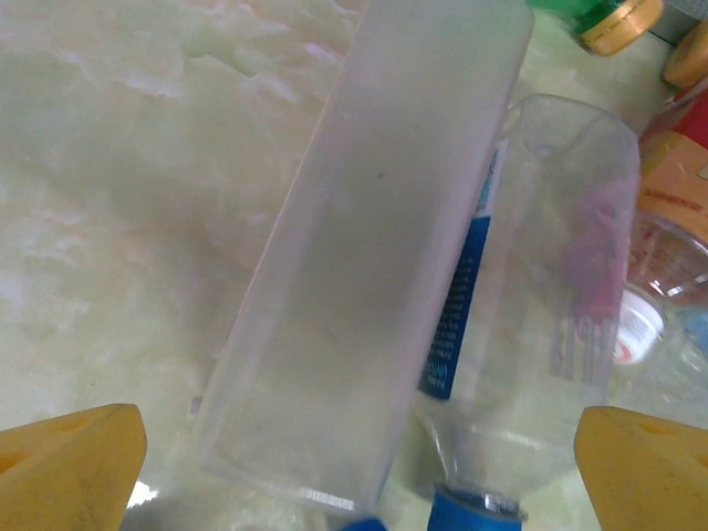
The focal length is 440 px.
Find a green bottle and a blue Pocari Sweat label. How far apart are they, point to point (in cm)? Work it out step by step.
Green bottle: pixel (608, 24), depth ≈ 19.0 cm
Blue Pocari Sweat label: pixel (438, 373), depth ≈ 14.6 cm
Offset across the image ≈ 16.6 cm
Depth offset = 19.0 − 14.6 = 4.4 cm
Distance = √(offset across the image² + depth offset²) = √(16.6² + 4.4²) = 17.2 cm
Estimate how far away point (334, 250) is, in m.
0.13
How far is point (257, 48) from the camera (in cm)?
18.1
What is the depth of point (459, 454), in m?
0.14
